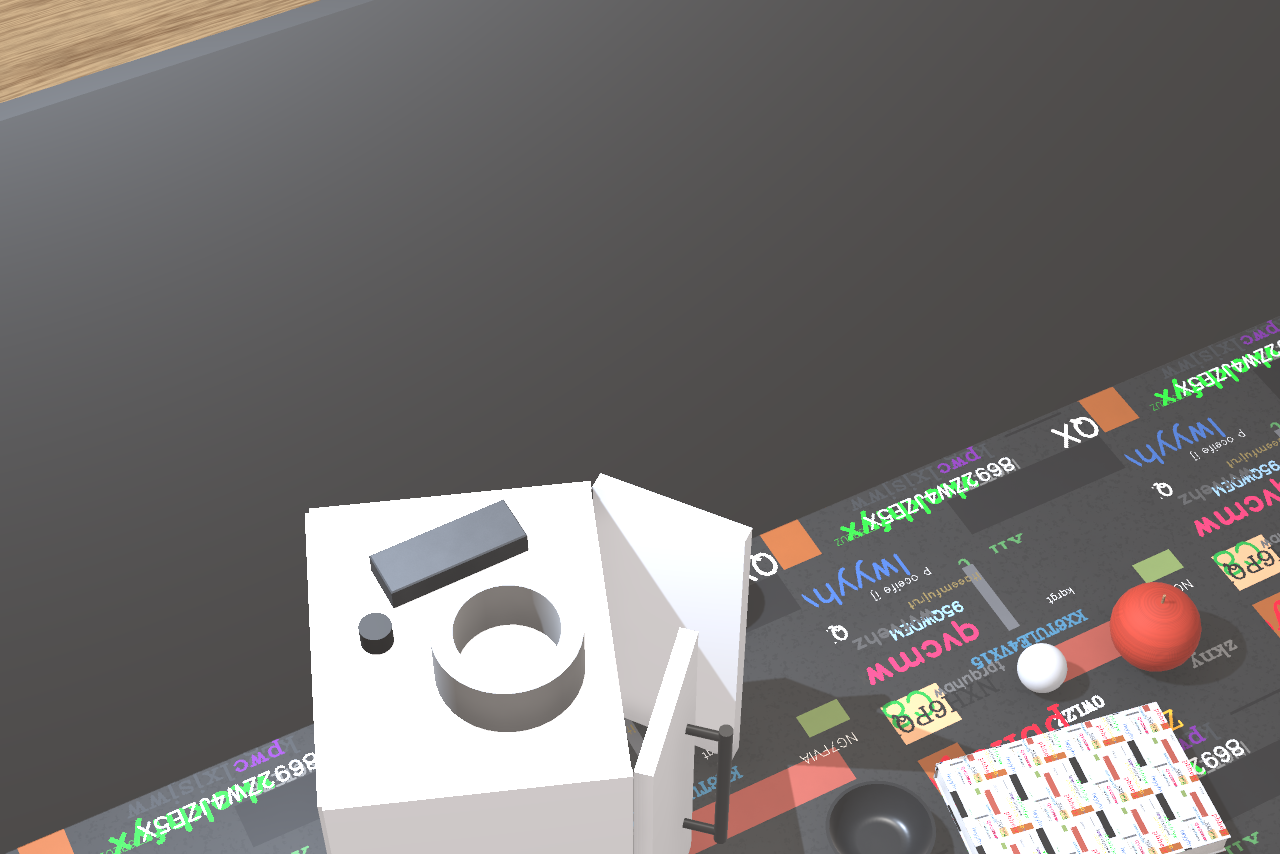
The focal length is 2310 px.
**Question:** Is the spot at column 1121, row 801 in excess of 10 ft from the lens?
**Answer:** No.

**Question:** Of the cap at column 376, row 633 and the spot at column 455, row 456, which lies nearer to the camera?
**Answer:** cap at column 376, row 633

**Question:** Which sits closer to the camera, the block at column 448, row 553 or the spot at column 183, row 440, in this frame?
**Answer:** block at column 448, row 553

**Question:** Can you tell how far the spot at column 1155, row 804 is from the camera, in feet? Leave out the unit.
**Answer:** 6.2

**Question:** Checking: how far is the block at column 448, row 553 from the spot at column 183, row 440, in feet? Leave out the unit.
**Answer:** 1.8

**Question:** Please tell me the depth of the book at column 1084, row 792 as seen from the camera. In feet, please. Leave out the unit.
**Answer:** 6.3

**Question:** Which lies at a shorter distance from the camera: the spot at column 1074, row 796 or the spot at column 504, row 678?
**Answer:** spot at column 504, row 678

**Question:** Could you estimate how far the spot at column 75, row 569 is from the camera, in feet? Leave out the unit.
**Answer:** 7.2

